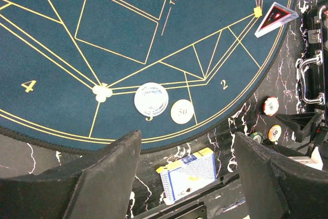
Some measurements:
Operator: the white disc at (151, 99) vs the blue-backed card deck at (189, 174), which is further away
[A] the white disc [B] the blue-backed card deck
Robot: B
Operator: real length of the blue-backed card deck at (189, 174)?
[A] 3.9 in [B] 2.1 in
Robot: A
